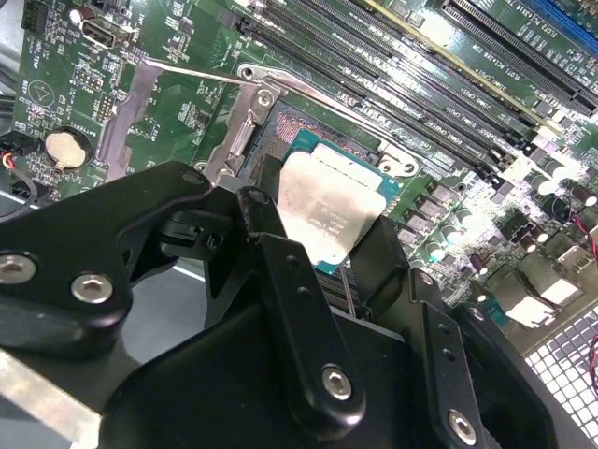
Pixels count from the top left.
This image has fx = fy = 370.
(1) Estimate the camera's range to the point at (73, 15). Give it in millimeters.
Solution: 152
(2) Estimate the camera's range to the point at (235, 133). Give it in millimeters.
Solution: 178
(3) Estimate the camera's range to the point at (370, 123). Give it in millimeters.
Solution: 182
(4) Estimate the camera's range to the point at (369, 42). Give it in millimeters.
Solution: 163
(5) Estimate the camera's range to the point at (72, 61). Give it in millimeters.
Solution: 172
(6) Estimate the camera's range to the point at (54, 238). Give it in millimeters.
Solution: 68
